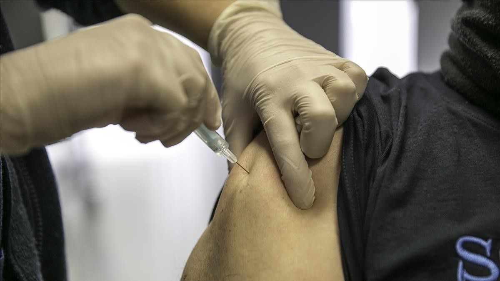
What's the syringe's width in millimetres?
10 mm
